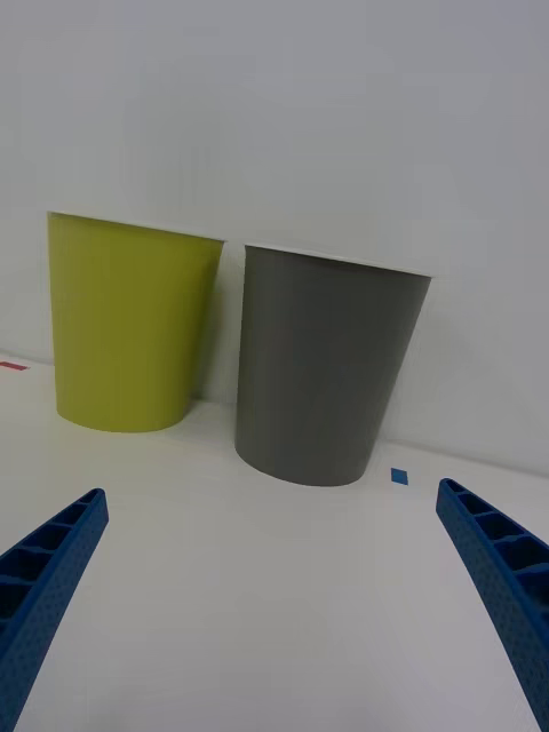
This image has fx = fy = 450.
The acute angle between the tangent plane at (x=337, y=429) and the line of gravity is 5 deg.
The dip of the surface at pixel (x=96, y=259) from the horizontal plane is 80 deg.
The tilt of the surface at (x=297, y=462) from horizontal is 84 deg.
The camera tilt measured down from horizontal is 14 deg.
